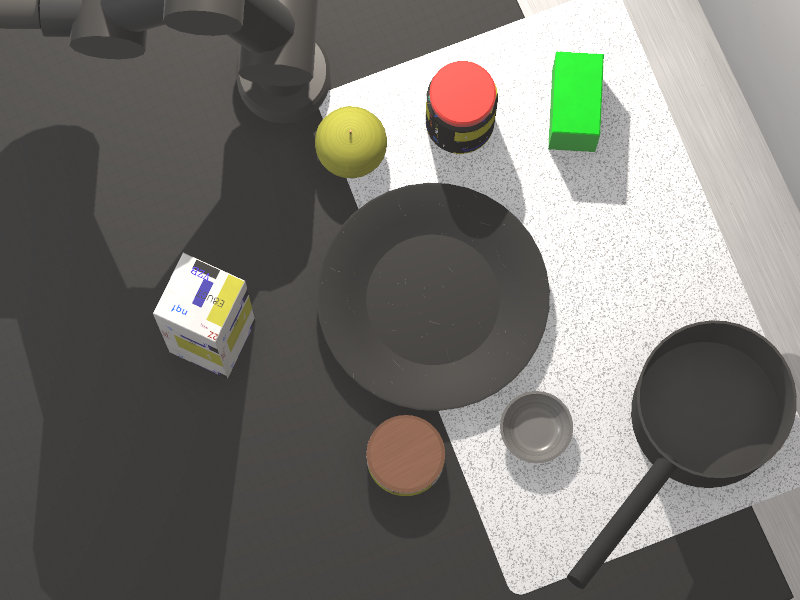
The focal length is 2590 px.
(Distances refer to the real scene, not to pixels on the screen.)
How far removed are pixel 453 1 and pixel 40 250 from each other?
0.54 metres

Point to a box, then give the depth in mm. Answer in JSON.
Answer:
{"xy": [205, 315], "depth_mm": 2648}

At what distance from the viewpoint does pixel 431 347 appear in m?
2.85

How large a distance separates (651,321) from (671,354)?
0.04m

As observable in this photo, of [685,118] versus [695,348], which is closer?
[695,348]

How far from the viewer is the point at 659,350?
9.153 ft

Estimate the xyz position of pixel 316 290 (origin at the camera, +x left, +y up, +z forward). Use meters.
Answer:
(0.093, 0.011, 2.870)

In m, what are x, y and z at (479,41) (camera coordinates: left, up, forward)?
(-0.090, 0.292, 2.930)

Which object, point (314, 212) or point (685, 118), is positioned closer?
point (314, 212)

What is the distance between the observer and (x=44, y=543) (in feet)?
9.22

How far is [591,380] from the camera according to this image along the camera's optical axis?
2849 mm

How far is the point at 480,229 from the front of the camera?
2.87 m

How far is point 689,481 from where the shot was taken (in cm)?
279.4

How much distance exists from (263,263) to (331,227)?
8.6 cm

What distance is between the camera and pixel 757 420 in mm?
2837

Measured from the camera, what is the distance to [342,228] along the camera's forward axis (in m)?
2.86

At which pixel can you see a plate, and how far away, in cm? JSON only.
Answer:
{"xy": [433, 296], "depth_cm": 286.4}

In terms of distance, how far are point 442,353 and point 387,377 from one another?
0.07m
